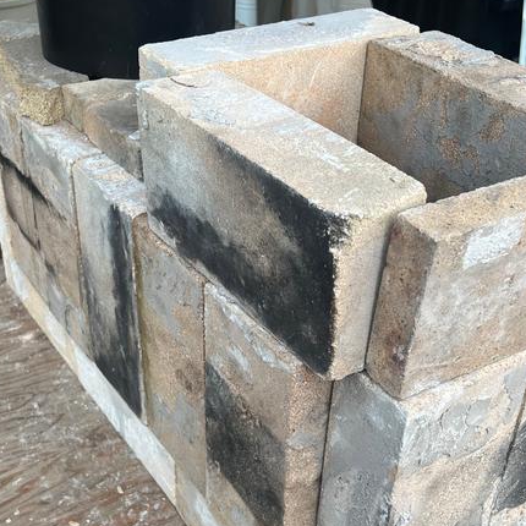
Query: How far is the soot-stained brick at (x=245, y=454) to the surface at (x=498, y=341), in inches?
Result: 8.0 in.
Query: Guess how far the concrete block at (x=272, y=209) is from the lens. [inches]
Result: 33.5 in.
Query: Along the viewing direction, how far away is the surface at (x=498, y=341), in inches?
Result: 34.0 in.
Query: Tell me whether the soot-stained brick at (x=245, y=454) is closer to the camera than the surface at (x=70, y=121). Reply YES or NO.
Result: YES.
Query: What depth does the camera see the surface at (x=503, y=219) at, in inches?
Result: 32.1 in.
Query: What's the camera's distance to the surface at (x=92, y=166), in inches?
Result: 41.5 in.
